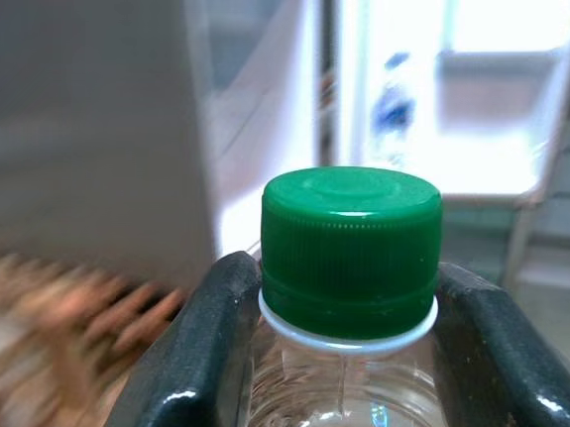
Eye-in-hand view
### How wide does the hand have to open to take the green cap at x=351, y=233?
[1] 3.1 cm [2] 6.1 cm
1

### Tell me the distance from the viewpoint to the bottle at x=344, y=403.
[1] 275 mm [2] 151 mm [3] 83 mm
3

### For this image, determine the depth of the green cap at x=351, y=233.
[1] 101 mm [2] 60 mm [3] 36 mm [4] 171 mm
2

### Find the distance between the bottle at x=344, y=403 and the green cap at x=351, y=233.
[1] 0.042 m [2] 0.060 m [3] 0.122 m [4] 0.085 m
1

